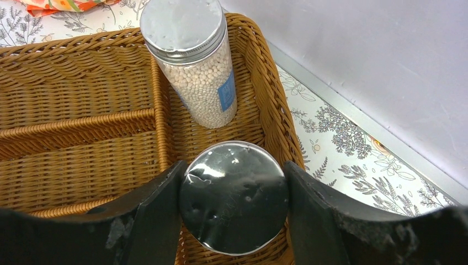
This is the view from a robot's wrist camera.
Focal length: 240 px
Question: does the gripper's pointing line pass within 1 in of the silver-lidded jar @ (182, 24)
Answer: No.

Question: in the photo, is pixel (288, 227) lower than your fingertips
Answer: Yes.

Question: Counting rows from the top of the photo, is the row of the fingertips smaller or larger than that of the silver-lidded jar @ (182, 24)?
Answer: Larger.

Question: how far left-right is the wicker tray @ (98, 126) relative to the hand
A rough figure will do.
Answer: Left by 6 in.

